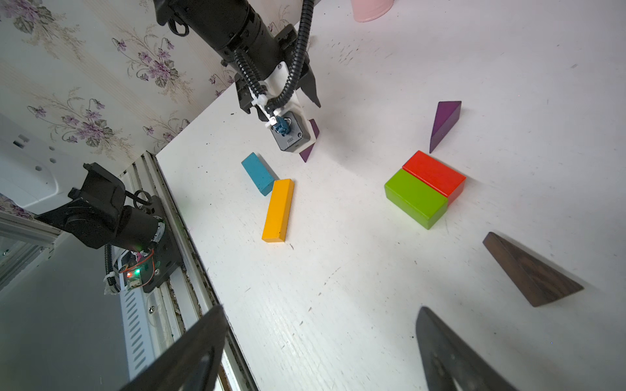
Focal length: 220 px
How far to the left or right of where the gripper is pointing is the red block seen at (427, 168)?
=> Right 126 mm.
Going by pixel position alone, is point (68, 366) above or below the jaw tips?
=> Below.
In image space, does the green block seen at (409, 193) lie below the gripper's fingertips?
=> Nope.
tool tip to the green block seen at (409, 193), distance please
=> 189 mm.
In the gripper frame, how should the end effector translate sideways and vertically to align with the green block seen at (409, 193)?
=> Right 103 mm, down 20 mm.
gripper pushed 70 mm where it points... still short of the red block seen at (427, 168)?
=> Yep.
